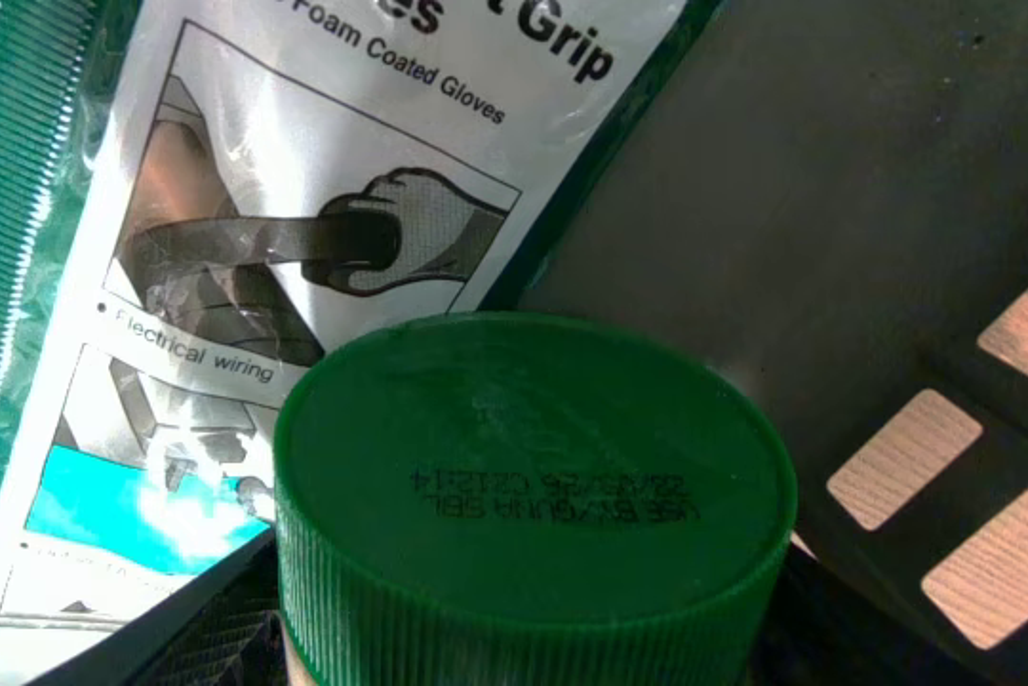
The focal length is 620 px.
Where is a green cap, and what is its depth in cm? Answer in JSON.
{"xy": [533, 492], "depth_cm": 6.9}
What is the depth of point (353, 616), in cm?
6.2
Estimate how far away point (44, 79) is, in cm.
7.4
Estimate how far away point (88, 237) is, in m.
0.083
